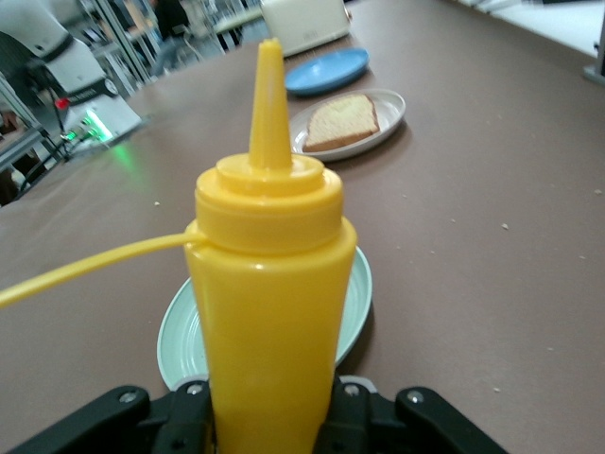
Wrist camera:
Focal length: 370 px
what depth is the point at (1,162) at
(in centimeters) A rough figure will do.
That's 156cm.
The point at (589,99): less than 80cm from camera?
yes
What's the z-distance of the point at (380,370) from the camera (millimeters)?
About 265mm.
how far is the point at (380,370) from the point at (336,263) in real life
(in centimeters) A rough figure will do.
It comes to 21cm.
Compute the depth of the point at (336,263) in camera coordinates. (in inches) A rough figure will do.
Around 3in.
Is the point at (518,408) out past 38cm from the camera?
no
